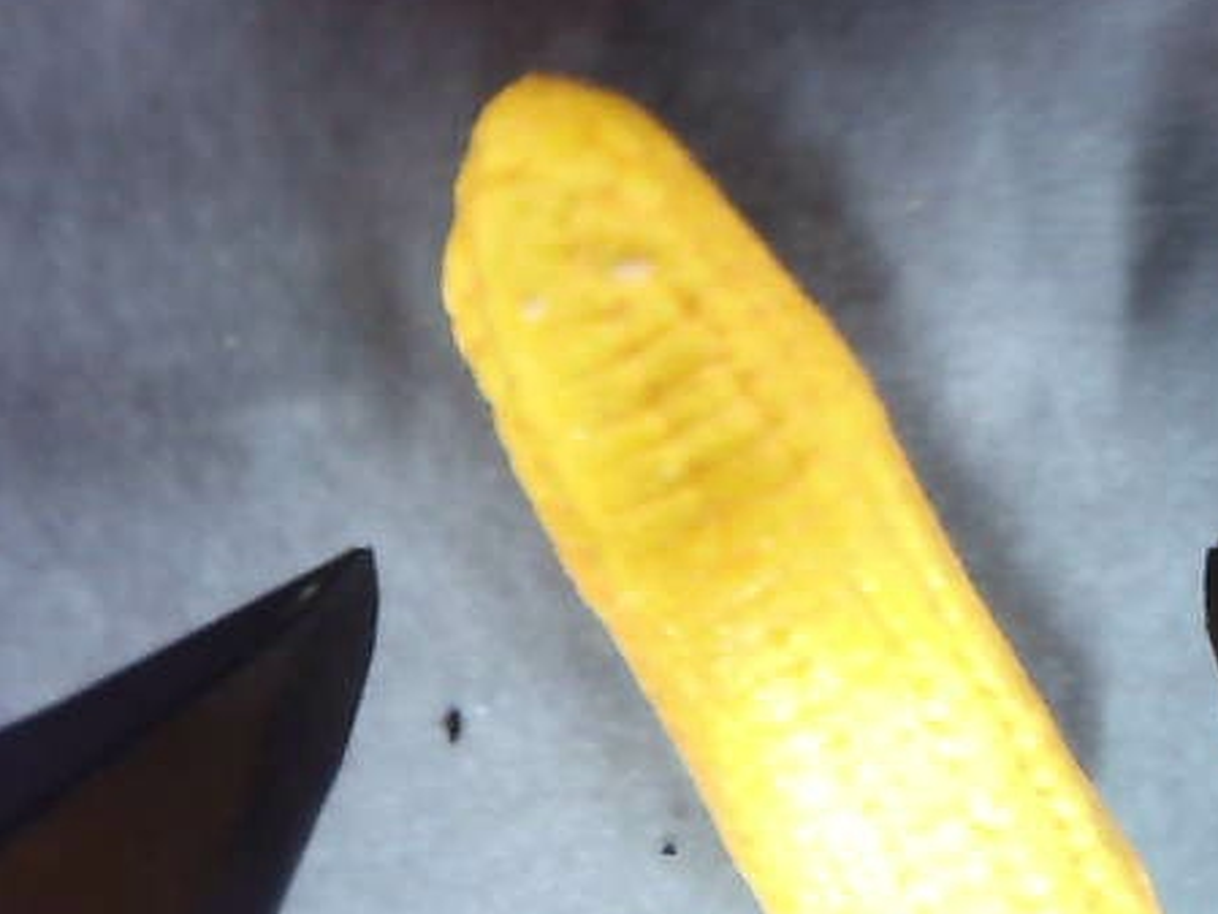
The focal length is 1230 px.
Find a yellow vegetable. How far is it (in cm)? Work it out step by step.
Pixel: (779, 600)
Edges: (621, 653), (920, 486)
Size in pixels = √((920 − 621)² + (653 − 486)²) = 342 px
Actual size ≈ 3.7 cm
Distance from the camera = focal length × actual size / size in pixels = 1230 × 3.7 / 342 = 13.3 cm
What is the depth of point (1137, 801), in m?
0.18
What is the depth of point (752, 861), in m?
0.13
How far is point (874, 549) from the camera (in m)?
0.13
